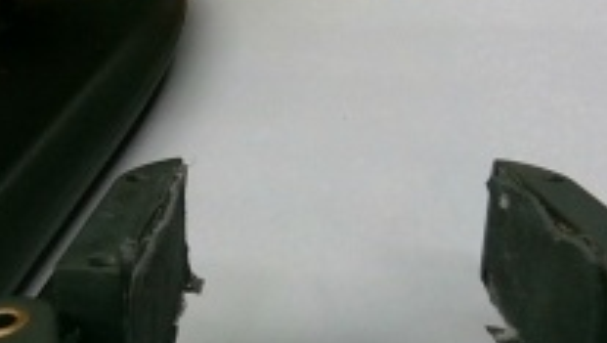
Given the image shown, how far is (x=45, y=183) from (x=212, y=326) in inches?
2.15

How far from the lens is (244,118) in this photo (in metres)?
0.192

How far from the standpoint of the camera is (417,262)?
147mm

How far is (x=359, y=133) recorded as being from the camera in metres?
0.181

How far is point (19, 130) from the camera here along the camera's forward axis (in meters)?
0.160

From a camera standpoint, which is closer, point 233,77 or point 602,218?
point 602,218

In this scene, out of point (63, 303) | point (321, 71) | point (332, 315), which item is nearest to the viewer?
point (63, 303)

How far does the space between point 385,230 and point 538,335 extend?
7.0 cm

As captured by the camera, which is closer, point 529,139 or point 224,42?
point 529,139

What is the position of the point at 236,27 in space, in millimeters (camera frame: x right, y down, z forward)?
(-24, -52, 229)

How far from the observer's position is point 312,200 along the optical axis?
0.540 feet

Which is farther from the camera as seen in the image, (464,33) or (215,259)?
(464,33)

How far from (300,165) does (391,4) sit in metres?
0.084

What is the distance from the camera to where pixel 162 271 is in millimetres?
84

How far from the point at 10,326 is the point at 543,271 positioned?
0.212 feet

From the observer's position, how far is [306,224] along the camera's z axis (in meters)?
0.160

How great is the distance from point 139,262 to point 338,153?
0.108m

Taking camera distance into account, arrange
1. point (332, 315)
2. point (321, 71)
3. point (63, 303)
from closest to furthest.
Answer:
point (63, 303) < point (332, 315) < point (321, 71)

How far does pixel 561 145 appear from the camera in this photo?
0.551ft

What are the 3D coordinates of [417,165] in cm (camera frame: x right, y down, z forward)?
(3.0, -0.2, 16.9)

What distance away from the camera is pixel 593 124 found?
0.172 meters

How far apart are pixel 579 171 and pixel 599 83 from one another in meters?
0.037

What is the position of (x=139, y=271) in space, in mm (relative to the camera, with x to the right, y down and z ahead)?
(-19, 11, 72)
